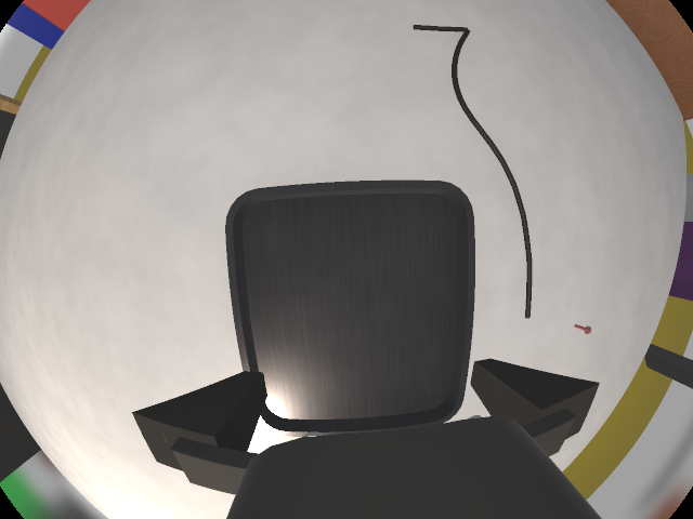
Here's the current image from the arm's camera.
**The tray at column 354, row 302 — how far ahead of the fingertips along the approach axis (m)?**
Roughly 0.050 m.

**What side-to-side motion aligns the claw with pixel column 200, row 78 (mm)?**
For pixel column 200, row 78: 116 mm to the left.

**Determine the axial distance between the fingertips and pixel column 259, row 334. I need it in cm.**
Approximately 5.0 cm.

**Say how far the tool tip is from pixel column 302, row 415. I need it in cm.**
Distance is 8.6 cm.

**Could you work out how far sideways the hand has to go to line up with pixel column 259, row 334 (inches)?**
Best guess: 2.5 in to the left.

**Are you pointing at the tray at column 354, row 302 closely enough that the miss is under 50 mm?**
yep

